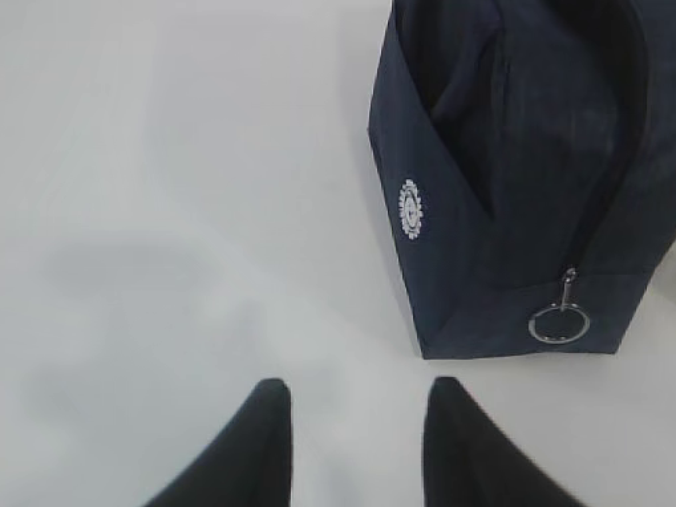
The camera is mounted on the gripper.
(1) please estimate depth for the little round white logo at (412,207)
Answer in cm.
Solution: 35.8 centimetres
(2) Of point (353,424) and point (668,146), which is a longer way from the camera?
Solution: Point (353,424)
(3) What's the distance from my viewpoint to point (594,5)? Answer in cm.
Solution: 26.7 centimetres
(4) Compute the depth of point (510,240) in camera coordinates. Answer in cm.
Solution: 28.9 centimetres
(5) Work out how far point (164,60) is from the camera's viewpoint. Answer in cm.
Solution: 53.9 centimetres
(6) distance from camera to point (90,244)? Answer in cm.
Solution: 41.9 centimetres
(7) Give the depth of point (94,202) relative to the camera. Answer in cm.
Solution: 44.2 centimetres
